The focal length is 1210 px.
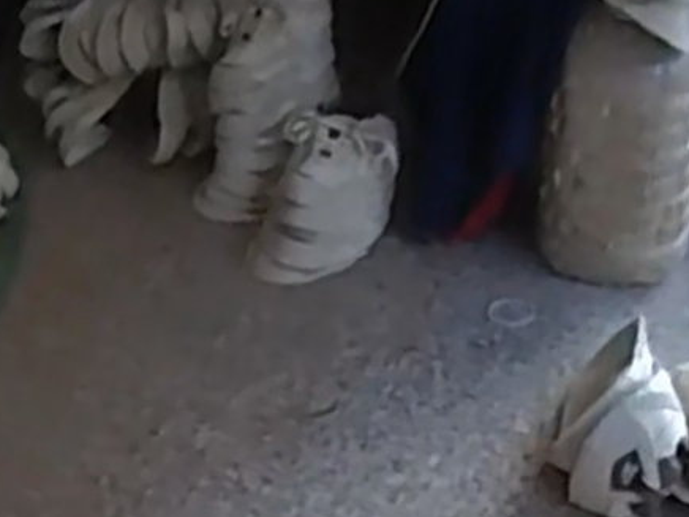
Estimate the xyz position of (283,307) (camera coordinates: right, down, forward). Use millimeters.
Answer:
(-73, 58, 1447)

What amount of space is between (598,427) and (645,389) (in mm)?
57

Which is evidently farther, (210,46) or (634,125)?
(210,46)

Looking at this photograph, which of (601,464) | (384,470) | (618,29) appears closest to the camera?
(601,464)

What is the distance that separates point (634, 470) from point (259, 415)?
39.4cm

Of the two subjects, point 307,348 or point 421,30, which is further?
point 421,30

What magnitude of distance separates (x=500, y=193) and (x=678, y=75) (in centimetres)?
26.8

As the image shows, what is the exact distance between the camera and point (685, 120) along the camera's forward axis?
141.4 cm

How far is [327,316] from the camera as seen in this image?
4.720 ft

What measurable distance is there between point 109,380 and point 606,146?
0.625 m

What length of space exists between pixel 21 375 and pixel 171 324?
0.592ft

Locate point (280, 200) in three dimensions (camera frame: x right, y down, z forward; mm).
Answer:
(-86, -78, 1614)

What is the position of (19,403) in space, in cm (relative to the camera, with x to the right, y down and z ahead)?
(-35.5, 15.9, 130.9)

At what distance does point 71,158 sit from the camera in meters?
1.780

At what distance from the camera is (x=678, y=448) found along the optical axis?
1112mm

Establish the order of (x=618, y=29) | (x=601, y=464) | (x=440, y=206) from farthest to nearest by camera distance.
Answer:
(x=440, y=206), (x=618, y=29), (x=601, y=464)

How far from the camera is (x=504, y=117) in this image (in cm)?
149.1

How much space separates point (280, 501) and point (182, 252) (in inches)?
18.54

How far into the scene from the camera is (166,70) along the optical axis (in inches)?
70.04

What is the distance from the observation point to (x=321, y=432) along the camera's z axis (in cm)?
127.1

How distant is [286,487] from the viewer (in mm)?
1203

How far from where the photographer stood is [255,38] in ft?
5.432

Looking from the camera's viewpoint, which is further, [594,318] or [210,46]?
[210,46]
